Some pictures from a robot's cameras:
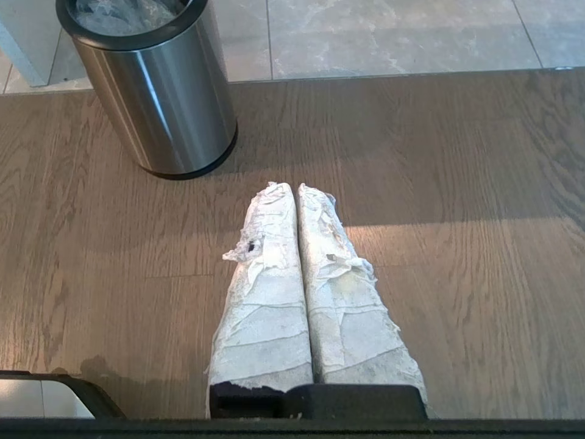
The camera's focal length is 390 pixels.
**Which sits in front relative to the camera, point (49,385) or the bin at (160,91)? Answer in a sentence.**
That's point (49,385).

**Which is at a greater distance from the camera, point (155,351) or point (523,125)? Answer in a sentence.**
Point (523,125) lies farther out.

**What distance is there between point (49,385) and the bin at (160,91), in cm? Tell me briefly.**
Approximately 40.7 centimeters.

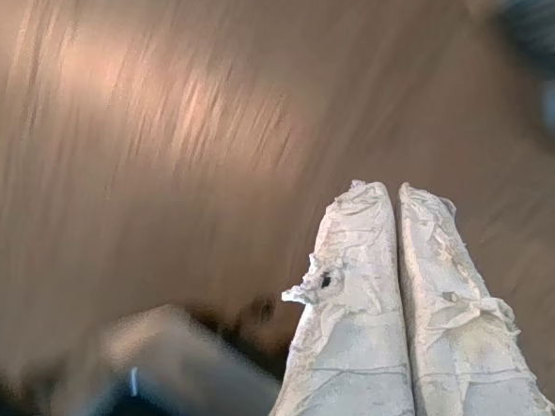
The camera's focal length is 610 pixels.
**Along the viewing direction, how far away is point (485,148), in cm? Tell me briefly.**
82.3 centimeters, roughly.

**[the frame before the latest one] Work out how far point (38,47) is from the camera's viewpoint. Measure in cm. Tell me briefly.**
Depth: 81.2 centimeters.

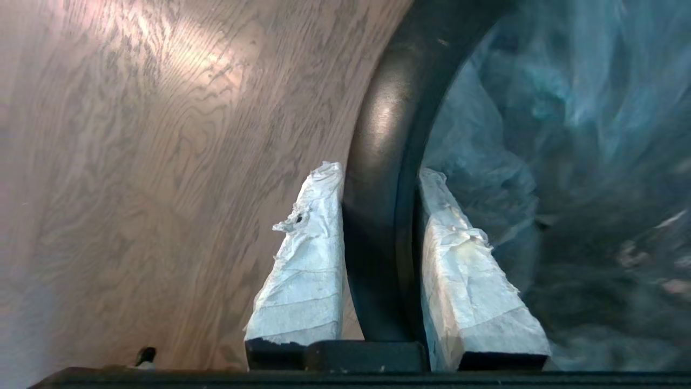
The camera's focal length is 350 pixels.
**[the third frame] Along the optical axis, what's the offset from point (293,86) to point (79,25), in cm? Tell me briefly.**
Looks like 8.2 centimeters.

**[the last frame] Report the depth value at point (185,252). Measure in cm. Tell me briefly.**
About 52.7 centimeters from the camera.

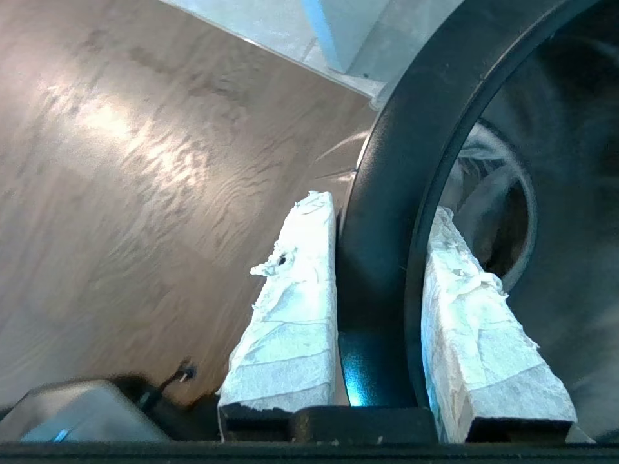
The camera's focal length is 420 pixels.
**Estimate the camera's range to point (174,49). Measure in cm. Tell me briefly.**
95.9 centimeters.

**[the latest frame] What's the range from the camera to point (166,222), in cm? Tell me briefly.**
88.5 centimeters.

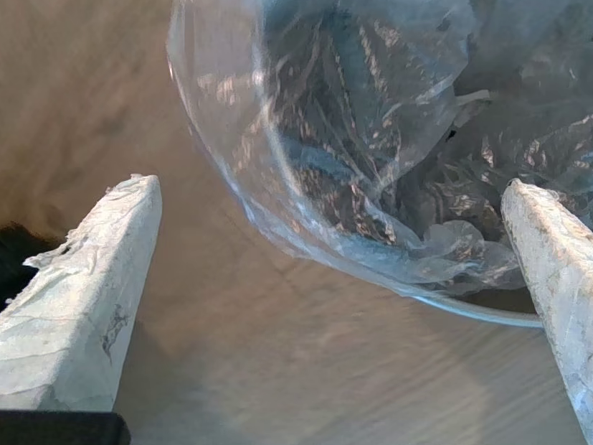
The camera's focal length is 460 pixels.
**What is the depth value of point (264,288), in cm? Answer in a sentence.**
It's 49.5 centimeters away.

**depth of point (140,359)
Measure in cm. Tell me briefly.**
Somewhere near 54.0 centimeters.

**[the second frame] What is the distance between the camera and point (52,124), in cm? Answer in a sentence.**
That's 119.3 centimeters.

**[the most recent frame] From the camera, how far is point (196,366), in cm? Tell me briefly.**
52.8 centimeters, roughly.

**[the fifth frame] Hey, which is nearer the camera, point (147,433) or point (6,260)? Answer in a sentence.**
The closer one is point (6,260).

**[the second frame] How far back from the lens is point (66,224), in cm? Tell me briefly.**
Approximately 114.3 centimeters.

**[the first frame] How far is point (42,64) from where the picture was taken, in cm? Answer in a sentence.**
The depth is 82.5 centimeters.

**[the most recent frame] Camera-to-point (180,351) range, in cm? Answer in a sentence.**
It's about 52.7 centimeters away.

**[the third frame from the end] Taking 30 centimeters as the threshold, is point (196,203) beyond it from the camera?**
Yep.

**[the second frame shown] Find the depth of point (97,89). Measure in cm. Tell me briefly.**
Approximately 115.6 centimeters.

